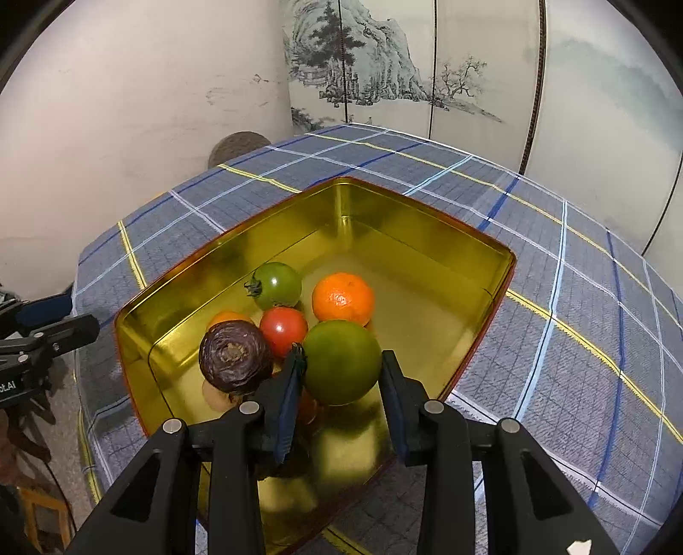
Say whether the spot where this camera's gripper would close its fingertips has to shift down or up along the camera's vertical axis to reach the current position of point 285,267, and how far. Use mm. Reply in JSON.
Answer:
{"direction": "up", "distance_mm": 51}

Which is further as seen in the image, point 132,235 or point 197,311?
point 132,235

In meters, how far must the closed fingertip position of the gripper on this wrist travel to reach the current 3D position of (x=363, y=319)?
0.04

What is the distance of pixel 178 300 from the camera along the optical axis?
17.3 centimetres

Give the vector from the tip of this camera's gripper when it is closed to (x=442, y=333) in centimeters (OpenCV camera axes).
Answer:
(7.1, -0.6, 4.4)

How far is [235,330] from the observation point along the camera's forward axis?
125mm

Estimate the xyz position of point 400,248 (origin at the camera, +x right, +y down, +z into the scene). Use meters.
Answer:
(0.056, -0.037, 0.231)

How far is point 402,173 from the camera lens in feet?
1.16

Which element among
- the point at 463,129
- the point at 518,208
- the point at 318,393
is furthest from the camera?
the point at 463,129

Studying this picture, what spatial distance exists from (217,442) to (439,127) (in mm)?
1163

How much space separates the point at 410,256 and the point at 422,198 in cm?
11.9

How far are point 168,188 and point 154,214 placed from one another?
4.091 feet

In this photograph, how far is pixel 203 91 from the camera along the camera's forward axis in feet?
3.37

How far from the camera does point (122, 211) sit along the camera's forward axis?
3.511 feet

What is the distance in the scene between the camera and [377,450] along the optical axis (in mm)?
125

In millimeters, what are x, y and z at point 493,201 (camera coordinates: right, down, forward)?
(211, -121, 300)

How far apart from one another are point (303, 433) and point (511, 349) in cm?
15.4

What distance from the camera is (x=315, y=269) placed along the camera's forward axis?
22.0 cm

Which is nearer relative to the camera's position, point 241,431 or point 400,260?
point 241,431

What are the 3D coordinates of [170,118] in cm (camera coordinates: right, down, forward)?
(-92.9, -94.3, 98.8)

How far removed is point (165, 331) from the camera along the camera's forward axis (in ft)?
0.57

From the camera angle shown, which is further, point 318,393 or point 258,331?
point 258,331

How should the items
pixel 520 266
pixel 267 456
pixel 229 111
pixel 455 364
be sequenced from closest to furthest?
pixel 267 456 < pixel 455 364 < pixel 520 266 < pixel 229 111

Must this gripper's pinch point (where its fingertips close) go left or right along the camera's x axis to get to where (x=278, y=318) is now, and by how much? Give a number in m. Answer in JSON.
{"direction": "left", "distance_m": 0.037}

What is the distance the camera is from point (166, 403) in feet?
0.46

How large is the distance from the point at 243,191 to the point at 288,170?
0.08m

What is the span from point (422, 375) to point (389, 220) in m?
0.14
